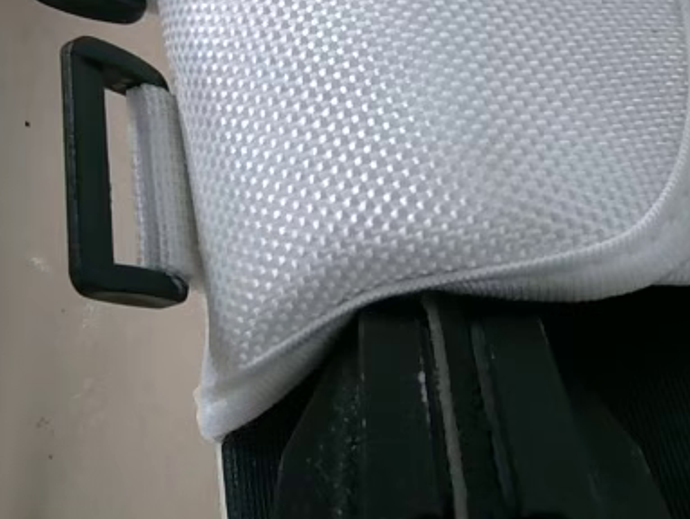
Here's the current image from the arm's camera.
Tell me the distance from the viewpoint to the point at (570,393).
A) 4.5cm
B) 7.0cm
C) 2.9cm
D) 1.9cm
B)
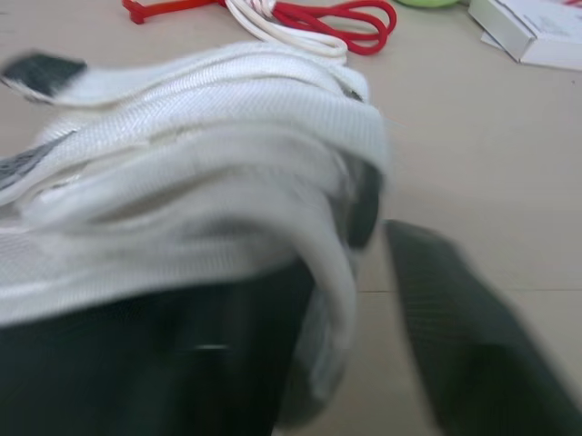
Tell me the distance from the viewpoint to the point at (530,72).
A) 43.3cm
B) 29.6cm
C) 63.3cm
B)
